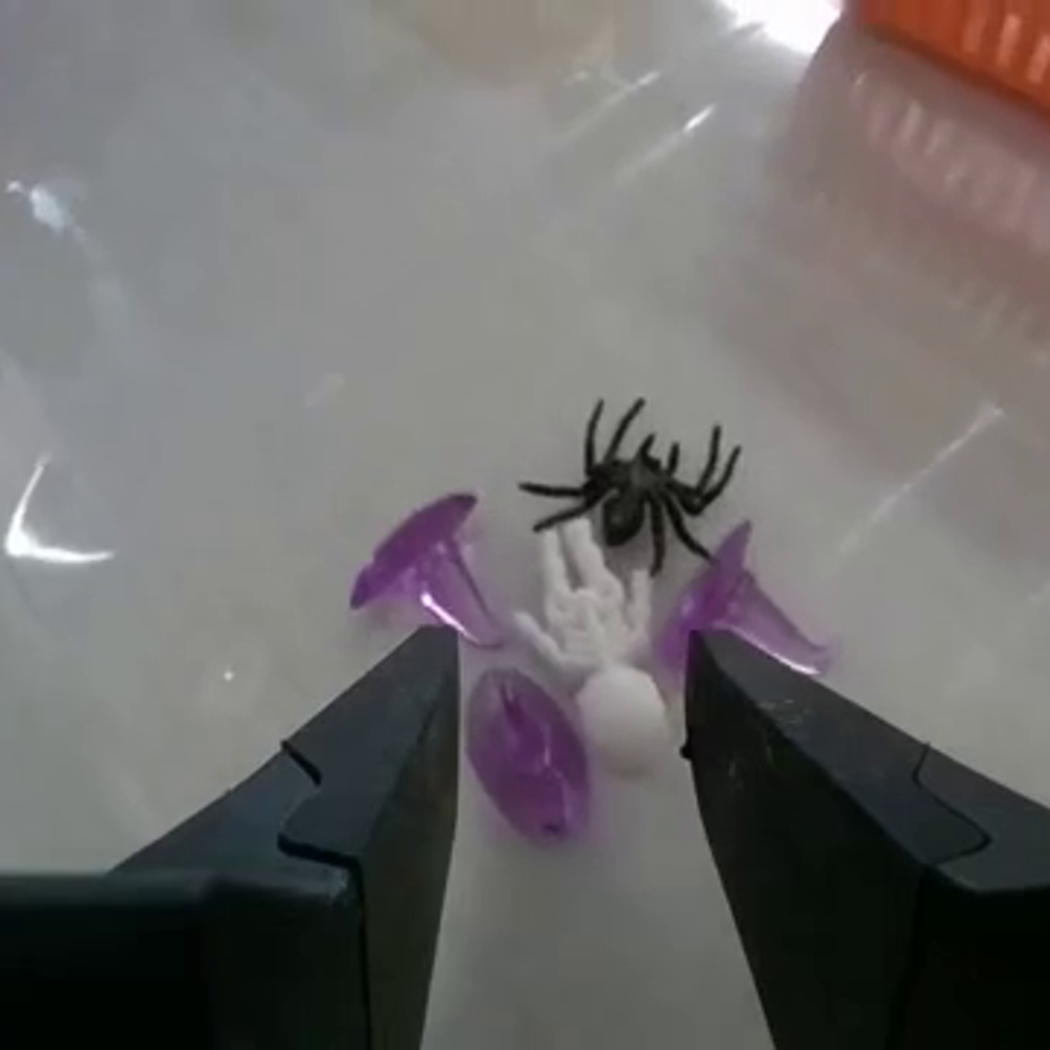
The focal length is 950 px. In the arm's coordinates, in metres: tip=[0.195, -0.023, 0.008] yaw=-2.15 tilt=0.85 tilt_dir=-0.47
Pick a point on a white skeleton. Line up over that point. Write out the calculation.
White skeleton: at (599, 613)
Where the gripper would land: (604, 737)
Error right in the image ≈ 0.000 m
Error up in the image ≈ 0.018 m
Image right, in the arm's axes = (cos(yaw), sin(yaw)) = (cos(-2.15), sin(-2.15)) = (-0.547, -0.837)
Image up, in the arm's axes = (-sin(yaw), cos(yaw)) = (0.837, -0.547)
Move = error right · image right + error up · image up = 0.000 · (-0.547, -0.837) + 0.018 · (0.837, -0.547) = (0.015, -0.010) m
Target = tip + move = (0.195, -0.023) + (0.015, -0.010) = (0.210, -0.033) m
Distance to move = √(0.015² + (-0.010)²) = 0.018 m
Lined up before moving (within 0.02 m)? 0.018 < 0.02, so yes
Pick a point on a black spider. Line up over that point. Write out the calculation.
Black spider: at (631, 485)
Where the gripper would land: (604, 737)
Error right in the image ≈ 0.006 m
Error up in the image ≈ 0.041 m
Image right, in the arm's axes = (cos(yaw), sin(yaw)) = (cos(-2.15), sin(-2.15)) = (-0.547, -0.837)
Image up, in the arm's axes = (-sin(yaw), cos(yaw)) = (0.837, -0.547)
Move = error right · image right + error up · image up = 0.006 · (-0.547, -0.837) + 0.041 · (0.837, -0.547) = (0.031, -0.027) m
Target = tip + move = (0.195, -0.023) + (0.031, -0.027) = (0.226, -0.050) m
Distance to move = √(0.031² + (-0.027)²) = 0.041 m
Lined up before moving (within 0.02 m)? 0.041 ≥ 0.02, so no
